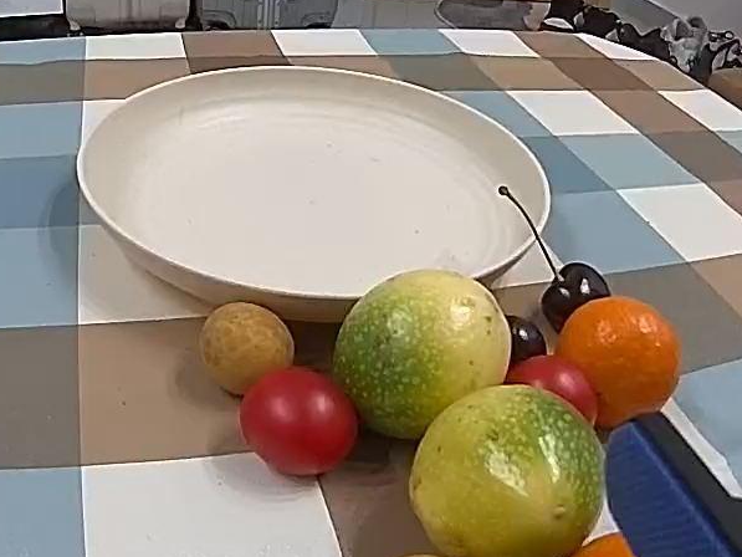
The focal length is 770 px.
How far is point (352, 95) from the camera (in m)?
0.463
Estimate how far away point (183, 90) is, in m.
0.438
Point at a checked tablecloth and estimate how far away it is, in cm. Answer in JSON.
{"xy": [8, 207], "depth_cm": 36.7}
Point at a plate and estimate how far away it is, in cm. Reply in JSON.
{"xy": [182, 169], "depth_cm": 39.5}
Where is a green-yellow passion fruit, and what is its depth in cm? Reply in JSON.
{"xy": [507, 480], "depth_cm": 18.1}
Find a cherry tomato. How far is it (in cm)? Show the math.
Position in the image: (300, 420)
Edges: (258, 381), (341, 463)
Size in the image = sqrt((341 - 258)^2 + (463 - 381)^2) = 117 px
Real size ≈ 3.7 cm
Depth = focal length * real size / size in the image = 770 * 3.7 / 117 = 24.4 cm
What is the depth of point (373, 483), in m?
0.234
